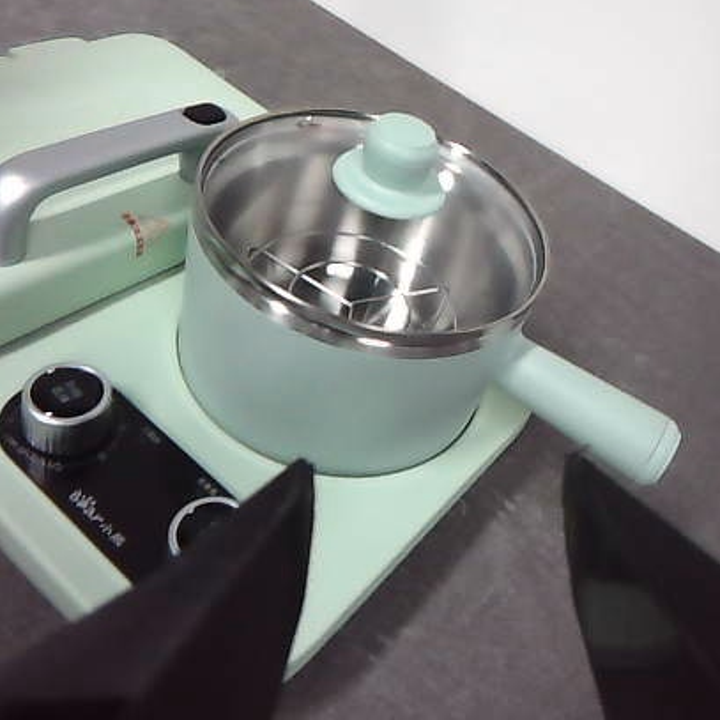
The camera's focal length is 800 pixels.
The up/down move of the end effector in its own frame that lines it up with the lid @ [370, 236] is 4.8 centimeters down.
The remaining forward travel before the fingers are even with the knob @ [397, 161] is 22.0 centimeters.
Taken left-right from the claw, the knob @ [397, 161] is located 1.7 centimeters left.
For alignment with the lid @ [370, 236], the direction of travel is left.
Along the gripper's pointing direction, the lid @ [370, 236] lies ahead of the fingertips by 28.6 centimeters.
